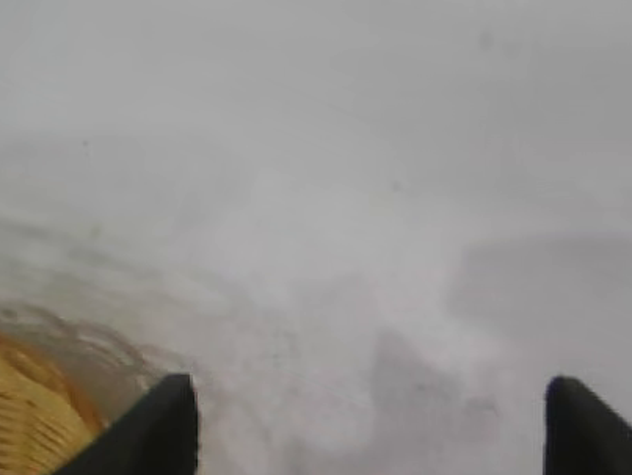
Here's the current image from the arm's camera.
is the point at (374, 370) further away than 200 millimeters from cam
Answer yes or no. Yes
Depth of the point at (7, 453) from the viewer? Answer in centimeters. 30.0 centimeters
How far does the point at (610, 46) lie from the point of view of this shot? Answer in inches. 10.2 inches
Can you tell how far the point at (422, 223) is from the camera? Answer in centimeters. 27.2 centimeters
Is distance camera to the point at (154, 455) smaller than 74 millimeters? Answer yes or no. No
